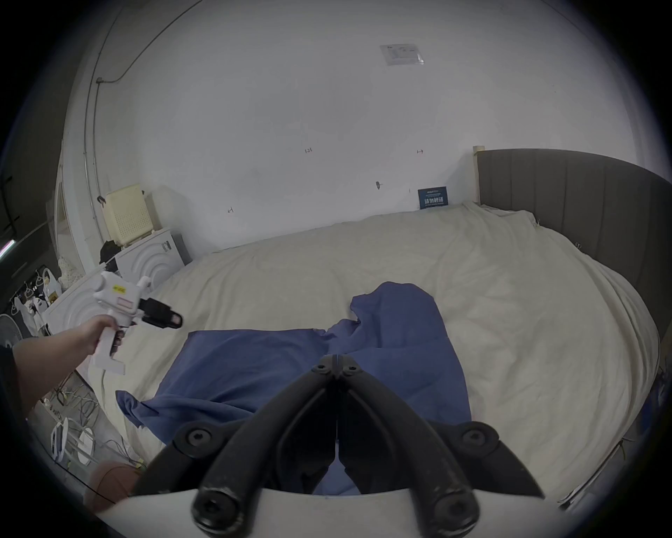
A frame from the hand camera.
point (160, 265) z-depth: 42.9 inches.
point (317, 386) distance from lens: 3.0 inches.
viewer distance to point (288, 184): 43.1 inches.
depth at point (373, 176): 40.0 inches.
